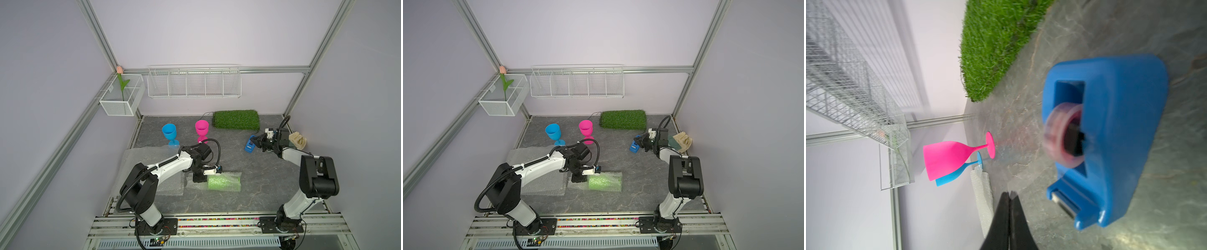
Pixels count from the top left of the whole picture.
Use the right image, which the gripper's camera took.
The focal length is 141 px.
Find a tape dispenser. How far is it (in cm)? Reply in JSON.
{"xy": [1110, 134], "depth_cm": 7.4}
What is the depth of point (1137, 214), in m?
0.106
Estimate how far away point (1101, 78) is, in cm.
6.9
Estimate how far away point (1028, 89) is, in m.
0.208
